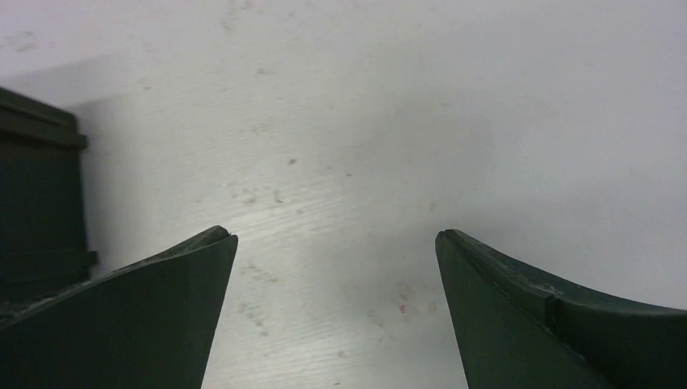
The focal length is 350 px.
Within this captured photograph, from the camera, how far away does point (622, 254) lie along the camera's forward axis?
23.1 centimetres

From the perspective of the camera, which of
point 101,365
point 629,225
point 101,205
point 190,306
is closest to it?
point 101,365

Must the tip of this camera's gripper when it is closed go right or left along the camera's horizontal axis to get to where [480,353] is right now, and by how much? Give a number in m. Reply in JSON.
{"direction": "right", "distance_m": 0.045}

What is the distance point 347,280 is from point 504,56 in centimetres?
19.6

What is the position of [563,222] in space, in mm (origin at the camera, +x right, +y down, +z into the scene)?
(151, 19, 237)

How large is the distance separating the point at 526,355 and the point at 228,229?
0.216m

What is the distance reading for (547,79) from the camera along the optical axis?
0.809 feet

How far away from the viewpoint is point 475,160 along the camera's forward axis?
246 mm

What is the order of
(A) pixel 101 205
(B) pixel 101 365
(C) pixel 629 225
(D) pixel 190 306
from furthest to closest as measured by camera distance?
(A) pixel 101 205, (C) pixel 629 225, (D) pixel 190 306, (B) pixel 101 365

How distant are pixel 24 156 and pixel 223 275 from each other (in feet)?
0.619

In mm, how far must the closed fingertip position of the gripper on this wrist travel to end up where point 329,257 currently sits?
102

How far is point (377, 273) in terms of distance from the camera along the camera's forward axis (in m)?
0.244

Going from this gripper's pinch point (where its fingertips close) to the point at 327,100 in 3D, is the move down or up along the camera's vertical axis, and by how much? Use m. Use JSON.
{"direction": "up", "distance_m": 0.087}

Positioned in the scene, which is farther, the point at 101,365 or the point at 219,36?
the point at 219,36

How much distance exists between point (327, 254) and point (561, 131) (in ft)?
0.605

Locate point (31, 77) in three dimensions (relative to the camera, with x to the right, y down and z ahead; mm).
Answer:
(-252, -95, 283)

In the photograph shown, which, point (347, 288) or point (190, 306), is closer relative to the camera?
point (190, 306)

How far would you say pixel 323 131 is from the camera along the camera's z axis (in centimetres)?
25.7

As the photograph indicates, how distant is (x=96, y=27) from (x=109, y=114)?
2.99 inches

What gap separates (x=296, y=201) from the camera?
0.833ft

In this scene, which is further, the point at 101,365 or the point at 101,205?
the point at 101,205

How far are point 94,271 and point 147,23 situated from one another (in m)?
0.198

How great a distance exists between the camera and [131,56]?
10.90 inches

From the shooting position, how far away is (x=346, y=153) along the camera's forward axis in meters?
0.254

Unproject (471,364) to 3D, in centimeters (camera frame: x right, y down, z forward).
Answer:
(4.2, 5.5, 11.3)

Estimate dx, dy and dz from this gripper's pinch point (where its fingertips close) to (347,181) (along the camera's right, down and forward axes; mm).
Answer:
(8, -27, 103)

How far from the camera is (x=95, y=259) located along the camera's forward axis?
0.262 m
